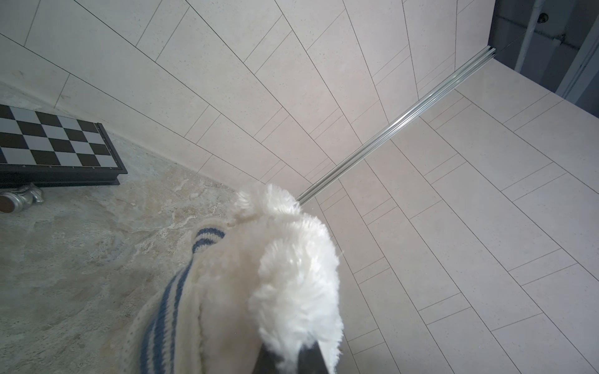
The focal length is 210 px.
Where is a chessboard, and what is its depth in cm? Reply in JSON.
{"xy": [55, 150], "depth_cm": 34.9}
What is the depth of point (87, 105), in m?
0.46
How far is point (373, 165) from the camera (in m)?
0.85
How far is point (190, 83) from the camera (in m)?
0.51
